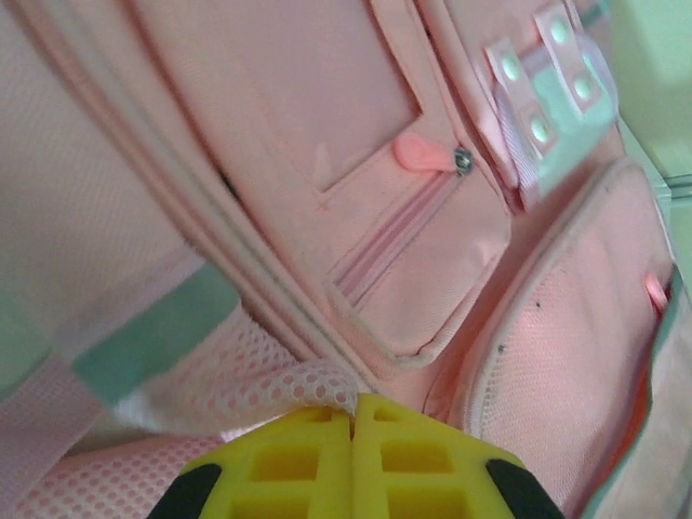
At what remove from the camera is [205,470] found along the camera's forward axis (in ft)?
0.20

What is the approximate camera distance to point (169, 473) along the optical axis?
0.325 ft

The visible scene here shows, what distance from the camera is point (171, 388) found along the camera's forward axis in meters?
0.09

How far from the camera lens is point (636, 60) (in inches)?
17.89

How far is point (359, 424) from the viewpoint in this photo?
0.08 m

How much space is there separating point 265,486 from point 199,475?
0.01 metres

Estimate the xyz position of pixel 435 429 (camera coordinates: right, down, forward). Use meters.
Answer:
(0.015, 0.030, 0.073)

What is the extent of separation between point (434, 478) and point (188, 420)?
5.9cm

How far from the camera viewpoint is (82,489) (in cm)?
9.1

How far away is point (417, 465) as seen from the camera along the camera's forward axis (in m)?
0.07

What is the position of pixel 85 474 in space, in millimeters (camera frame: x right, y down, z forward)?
(-57, 47, 92)

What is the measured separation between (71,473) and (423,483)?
3.08 inches

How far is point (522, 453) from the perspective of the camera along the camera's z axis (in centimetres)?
17.5

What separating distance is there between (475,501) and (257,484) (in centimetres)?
2.9

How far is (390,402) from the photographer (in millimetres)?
85

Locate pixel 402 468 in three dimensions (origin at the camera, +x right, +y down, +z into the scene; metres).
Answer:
(0.010, 0.036, 0.073)
